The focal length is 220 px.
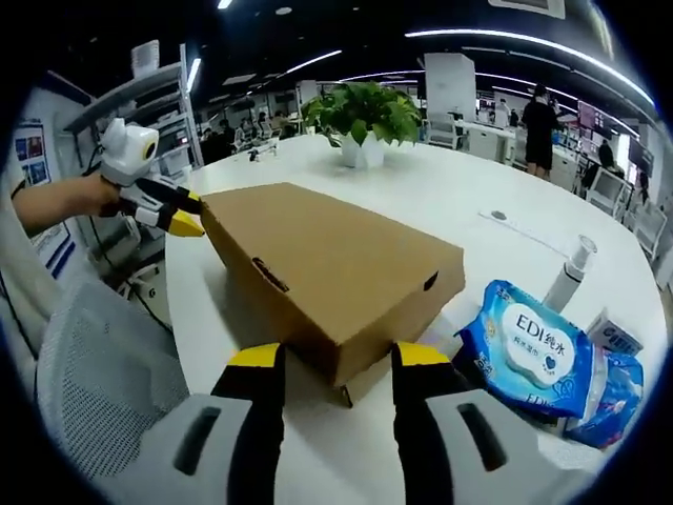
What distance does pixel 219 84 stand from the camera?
14.184 feet

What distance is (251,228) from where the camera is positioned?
0.553ft

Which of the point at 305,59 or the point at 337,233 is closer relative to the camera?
the point at 337,233

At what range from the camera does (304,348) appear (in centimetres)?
10.0

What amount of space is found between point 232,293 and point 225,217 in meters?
0.144

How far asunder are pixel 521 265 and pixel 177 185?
0.548 metres

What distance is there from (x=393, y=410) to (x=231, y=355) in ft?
0.588

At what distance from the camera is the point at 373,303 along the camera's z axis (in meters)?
0.101

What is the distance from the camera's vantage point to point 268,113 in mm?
5449

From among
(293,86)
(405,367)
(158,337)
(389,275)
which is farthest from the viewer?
(293,86)

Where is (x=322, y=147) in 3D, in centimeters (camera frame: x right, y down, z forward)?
(-7.9, -52.8, 107.6)

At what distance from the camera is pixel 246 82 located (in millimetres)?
4747

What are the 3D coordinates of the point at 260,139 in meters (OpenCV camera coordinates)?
(-2.109, -2.991, 5.284)

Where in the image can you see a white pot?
[363, 152]

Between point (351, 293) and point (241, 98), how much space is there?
23.482ft

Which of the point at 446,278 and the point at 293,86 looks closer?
the point at 446,278

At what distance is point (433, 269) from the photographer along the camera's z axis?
0.415 feet

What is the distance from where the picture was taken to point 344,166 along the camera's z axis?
0.729m
